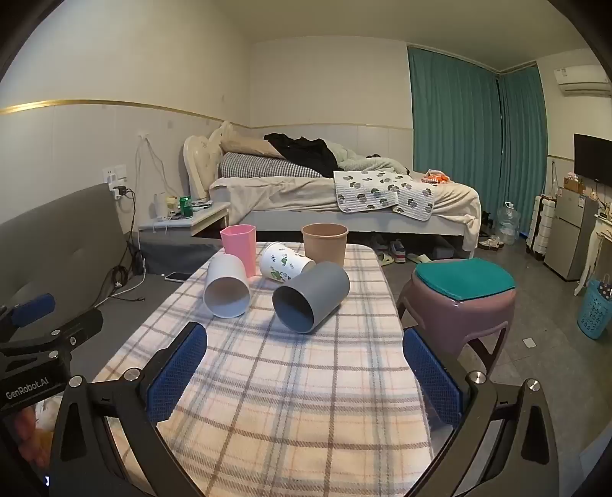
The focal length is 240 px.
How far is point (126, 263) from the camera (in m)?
0.82
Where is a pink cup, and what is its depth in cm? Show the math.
Pixel: (238, 242)
Edges: (224, 251), (256, 251)
Size in pixels = 256 - 224 = 32 px
Real size ≈ 6.0 cm
Distance from the camera = focal length × real size / size in pixels = 240 × 6.0 / 32 = 45.0 cm
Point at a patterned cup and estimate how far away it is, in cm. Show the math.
Pixel: (284, 262)
Edges: (274, 279), (291, 249)
Size in pixels = √((291 - 274)² + (279 - 249)²) = 34 px
Real size ≈ 6.1 cm
Distance from the camera = focal length × real size / size in pixels = 240 × 6.1 / 34 = 43.1 cm
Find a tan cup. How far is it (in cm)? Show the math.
Pixel: (324, 241)
Edges: (303, 240), (346, 246)
Size in pixels = √((346 - 303)² + (246 - 240)²) = 43 px
Real size ≈ 7.9 cm
Distance from the camera = focal length × real size / size in pixels = 240 × 7.9 / 43 = 44.1 cm
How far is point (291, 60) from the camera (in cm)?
227.7
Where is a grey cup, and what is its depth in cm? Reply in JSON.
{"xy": [311, 296], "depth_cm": 28.4}
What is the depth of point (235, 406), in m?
0.20
